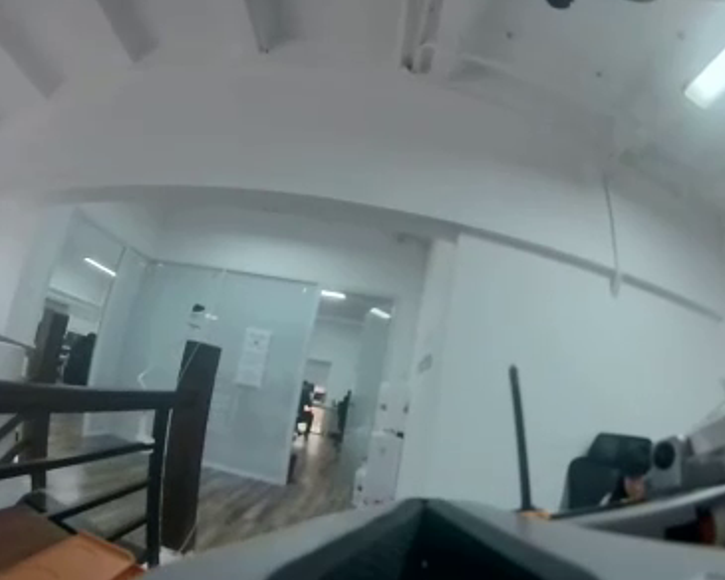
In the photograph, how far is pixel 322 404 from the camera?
14.079 feet

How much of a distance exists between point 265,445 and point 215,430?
0.686 meters

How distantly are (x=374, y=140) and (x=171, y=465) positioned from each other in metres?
2.264

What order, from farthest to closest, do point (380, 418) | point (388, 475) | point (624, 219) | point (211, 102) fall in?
1. point (380, 418)
2. point (388, 475)
3. point (211, 102)
4. point (624, 219)

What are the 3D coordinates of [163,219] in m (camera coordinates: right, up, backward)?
(-3.063, 1.171, -4.434)

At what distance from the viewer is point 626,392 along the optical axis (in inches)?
53.17

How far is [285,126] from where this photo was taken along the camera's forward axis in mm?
2030

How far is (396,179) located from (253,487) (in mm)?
3350

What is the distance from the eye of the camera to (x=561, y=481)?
1211mm

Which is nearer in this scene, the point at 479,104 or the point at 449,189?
the point at 449,189

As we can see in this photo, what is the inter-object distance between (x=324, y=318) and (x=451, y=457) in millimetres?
3475

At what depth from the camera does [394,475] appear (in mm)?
2446

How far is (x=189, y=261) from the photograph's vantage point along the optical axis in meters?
4.205

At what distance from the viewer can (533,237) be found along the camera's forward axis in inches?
65.41

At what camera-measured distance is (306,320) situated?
12.686ft

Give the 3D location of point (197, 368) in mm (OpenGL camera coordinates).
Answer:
(-929, -401, -1571)

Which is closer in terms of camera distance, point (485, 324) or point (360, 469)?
point (485, 324)

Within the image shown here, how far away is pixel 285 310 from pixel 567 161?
342.6 cm

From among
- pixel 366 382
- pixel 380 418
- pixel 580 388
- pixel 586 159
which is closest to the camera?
pixel 580 388

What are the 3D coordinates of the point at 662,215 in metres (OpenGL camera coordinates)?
(2.355, 0.752, -1.740)

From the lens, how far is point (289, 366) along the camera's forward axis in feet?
12.004

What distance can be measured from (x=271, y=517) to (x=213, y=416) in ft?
5.556

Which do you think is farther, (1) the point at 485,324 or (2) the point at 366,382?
(2) the point at 366,382
